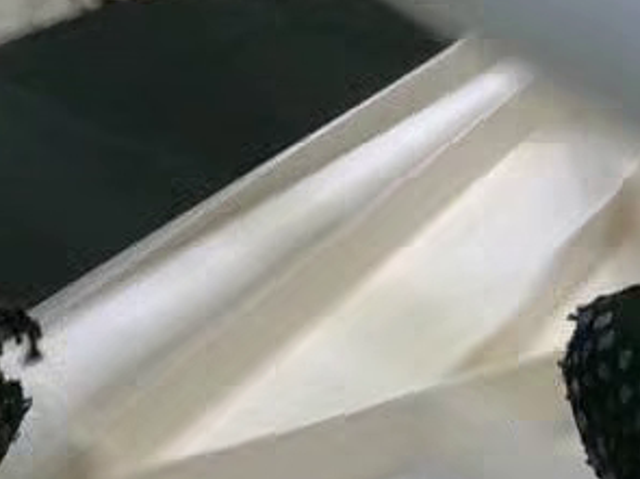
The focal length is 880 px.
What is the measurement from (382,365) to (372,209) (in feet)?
0.20

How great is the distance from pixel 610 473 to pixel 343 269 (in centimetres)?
22.2

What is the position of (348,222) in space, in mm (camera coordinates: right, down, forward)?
(9, -6, 317)

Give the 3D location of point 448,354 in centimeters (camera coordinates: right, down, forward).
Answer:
(4.2, 3.8, 29.8)

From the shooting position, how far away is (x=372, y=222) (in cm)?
32.6

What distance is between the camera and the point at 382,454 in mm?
259

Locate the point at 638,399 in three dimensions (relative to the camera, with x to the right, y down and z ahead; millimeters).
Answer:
(30, 15, 88)

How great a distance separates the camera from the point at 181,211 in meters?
0.39

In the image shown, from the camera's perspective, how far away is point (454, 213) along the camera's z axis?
1.191 feet

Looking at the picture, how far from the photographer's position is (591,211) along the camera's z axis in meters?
0.37

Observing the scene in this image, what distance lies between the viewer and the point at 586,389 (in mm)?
98

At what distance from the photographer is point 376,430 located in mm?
264

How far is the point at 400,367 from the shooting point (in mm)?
292

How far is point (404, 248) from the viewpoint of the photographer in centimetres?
34.0
